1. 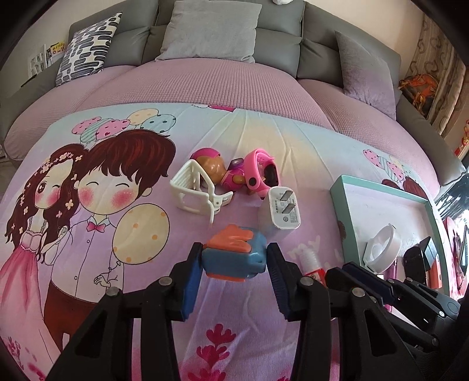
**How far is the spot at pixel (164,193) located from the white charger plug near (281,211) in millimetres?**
121

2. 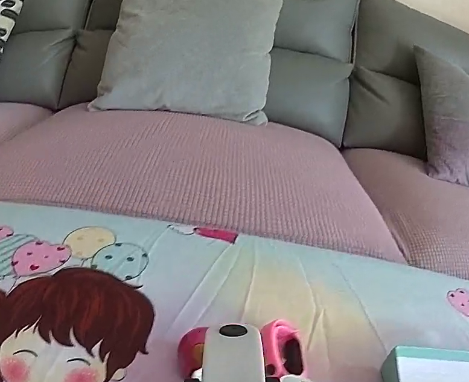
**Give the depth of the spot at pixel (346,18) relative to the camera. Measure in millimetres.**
1019

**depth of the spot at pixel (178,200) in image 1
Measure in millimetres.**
175

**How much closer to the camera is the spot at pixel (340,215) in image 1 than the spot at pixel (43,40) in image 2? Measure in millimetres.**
743

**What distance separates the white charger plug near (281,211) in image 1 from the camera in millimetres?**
150

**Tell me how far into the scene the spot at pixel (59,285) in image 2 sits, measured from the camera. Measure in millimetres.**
309

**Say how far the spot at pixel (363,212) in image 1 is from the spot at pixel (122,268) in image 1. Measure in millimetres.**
295

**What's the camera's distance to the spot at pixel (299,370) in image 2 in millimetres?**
263

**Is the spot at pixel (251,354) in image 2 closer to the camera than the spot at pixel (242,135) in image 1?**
yep

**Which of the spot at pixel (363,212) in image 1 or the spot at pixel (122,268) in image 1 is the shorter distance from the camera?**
spot at pixel (122,268) in image 1

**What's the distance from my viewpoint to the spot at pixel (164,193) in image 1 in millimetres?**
183

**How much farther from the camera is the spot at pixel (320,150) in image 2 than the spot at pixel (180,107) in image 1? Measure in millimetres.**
554

